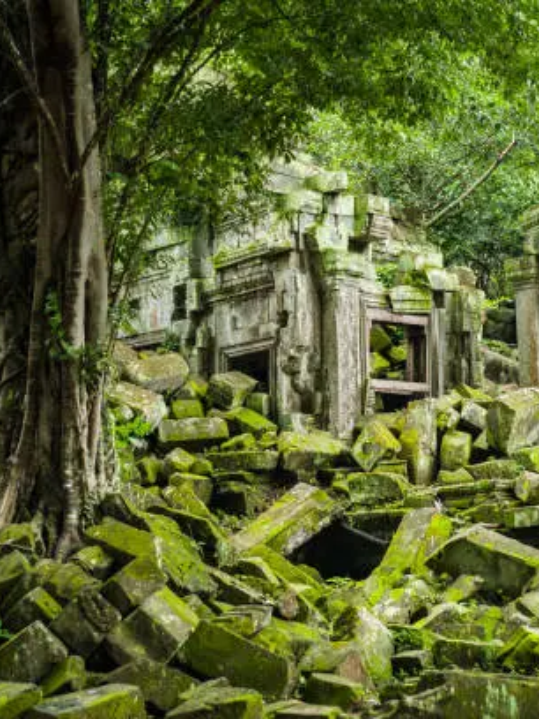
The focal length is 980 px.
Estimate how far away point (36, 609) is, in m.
5.098
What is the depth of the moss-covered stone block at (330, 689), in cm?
482.4
